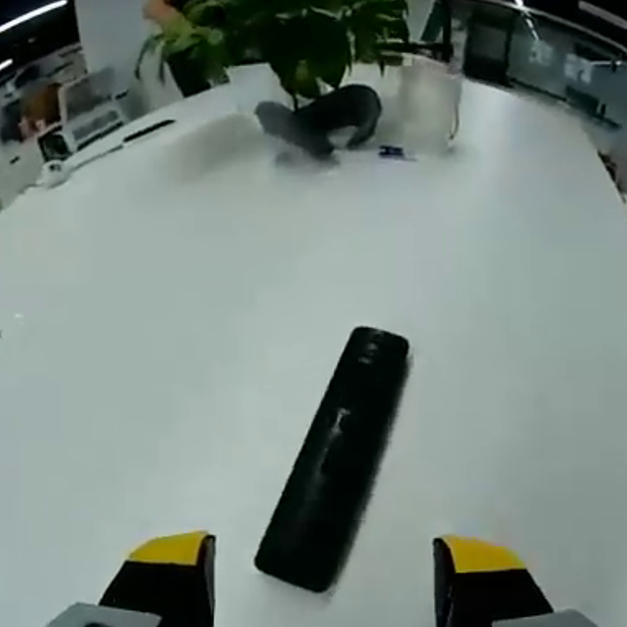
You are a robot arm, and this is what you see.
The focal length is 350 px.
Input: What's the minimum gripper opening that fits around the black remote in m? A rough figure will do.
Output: Best guess: 0.04 meters.
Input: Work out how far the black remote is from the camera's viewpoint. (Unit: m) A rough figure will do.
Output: Roughly 0.16 meters.
